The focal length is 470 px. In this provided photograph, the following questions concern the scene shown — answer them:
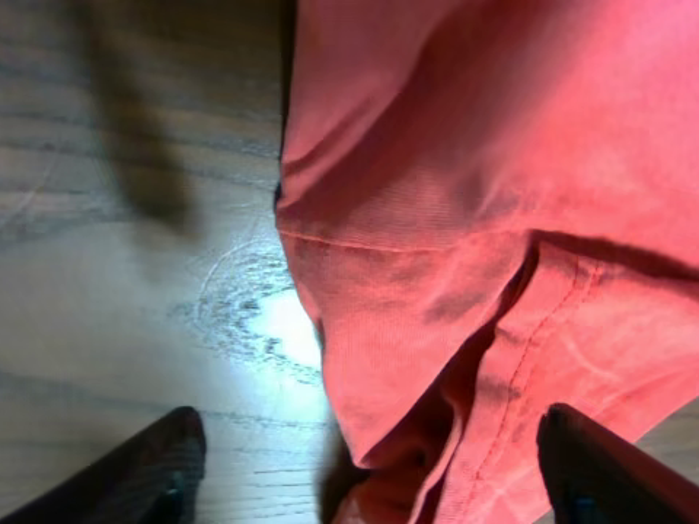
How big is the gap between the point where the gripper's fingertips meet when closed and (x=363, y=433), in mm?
60

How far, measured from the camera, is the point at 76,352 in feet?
0.437

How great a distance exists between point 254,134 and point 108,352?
0.243 feet

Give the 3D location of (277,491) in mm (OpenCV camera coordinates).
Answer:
(-26, 83, 173)

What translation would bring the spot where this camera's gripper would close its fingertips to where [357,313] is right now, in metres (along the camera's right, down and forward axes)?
(-0.002, -0.020, 0.035)

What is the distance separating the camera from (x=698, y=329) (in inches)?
6.04

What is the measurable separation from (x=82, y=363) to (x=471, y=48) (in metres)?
0.133

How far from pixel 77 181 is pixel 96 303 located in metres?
0.033

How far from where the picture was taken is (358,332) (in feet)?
0.434

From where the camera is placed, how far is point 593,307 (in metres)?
0.143

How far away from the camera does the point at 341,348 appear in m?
0.134

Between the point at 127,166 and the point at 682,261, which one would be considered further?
the point at 682,261

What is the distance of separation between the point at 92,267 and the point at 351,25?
8.7cm

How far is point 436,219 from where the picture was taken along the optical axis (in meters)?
0.121

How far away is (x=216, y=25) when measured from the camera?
0.104 meters

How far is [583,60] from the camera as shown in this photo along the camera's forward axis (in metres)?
0.117

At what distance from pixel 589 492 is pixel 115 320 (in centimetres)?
11.9

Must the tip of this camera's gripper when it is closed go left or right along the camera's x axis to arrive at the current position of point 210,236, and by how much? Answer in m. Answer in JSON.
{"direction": "left", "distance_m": 0.040}

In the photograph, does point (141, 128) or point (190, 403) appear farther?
point (190, 403)

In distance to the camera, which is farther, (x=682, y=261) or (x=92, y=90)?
(x=682, y=261)

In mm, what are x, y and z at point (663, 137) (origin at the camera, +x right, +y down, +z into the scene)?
(93, -37, 135)

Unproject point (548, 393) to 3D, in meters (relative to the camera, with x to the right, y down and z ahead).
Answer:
(0.067, 0.044, 0.154)

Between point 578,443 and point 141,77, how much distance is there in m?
0.114

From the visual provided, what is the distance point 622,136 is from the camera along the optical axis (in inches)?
5.20

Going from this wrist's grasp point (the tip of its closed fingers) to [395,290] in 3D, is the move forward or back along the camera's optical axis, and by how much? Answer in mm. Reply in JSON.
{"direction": "forward", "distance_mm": 33}
